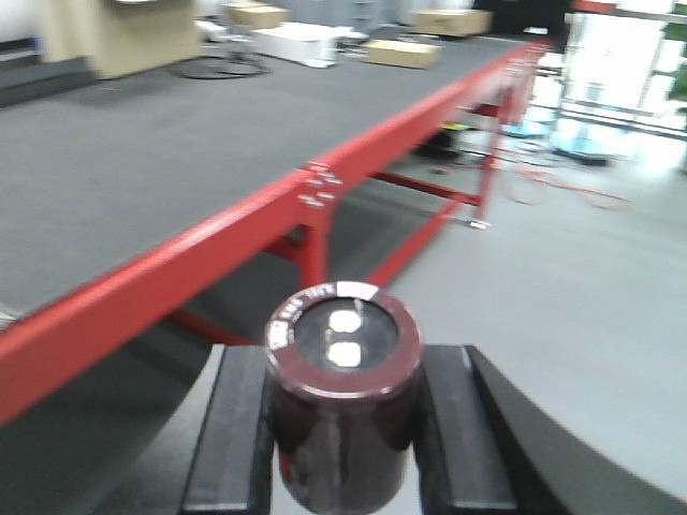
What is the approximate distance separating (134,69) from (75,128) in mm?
292

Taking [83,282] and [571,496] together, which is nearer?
[571,496]

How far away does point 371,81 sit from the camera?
1.295 metres

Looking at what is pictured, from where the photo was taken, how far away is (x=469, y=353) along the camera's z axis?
0.357 feet

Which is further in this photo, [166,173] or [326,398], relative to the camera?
[166,173]

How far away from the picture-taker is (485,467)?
8.0 cm

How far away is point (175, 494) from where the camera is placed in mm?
77

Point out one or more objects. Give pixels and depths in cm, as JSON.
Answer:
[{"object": "cylindrical capacitor", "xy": [344, 341], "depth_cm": 9.8}]

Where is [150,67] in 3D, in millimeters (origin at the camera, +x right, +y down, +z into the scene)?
(-445, -402, 1245)

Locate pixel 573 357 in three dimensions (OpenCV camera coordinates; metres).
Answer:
(0.794, 0.406, 1.870)

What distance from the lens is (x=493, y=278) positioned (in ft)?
7.134

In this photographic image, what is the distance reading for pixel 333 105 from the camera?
1103mm

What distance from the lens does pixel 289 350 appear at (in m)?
0.097

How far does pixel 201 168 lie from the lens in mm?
908

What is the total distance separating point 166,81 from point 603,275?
5.923ft

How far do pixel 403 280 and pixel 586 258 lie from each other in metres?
0.794

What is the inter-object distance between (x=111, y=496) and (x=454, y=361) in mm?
63

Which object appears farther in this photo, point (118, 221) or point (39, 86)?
point (39, 86)
